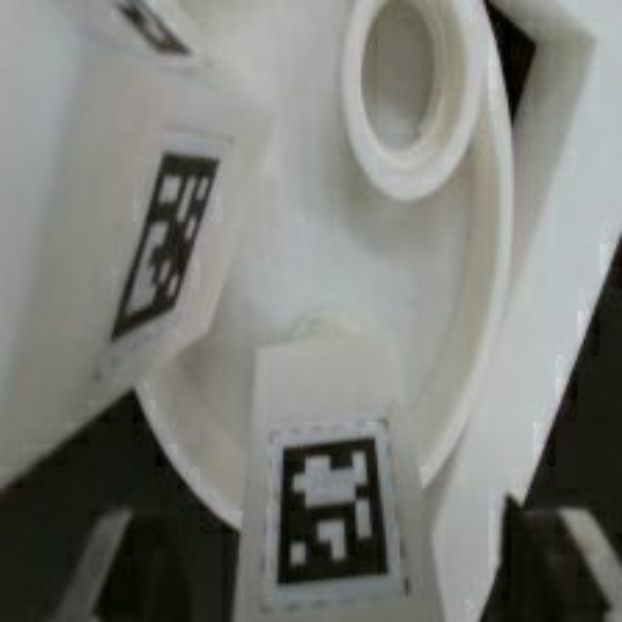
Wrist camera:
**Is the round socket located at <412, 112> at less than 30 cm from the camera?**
yes

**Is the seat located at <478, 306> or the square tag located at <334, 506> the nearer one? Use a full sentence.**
Looking at the seat located at <478, 306> and the square tag located at <334, 506>, what sits nearer the lens is the square tag.

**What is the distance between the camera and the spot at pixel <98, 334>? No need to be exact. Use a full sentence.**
The distance from the camera to the spot at pixel <98, 334> is 7 cm.

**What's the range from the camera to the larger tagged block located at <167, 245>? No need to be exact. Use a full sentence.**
The camera is separated from the larger tagged block located at <167, 245> by 8 cm.

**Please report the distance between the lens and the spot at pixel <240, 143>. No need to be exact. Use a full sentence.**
The distance between the lens and the spot at pixel <240, 143> is 10 cm.

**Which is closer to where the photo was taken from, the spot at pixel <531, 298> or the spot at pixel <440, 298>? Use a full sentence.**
Comparing how far the spot at pixel <531, 298> and the spot at pixel <440, 298> are from the camera, the nearer is the spot at pixel <531, 298>.

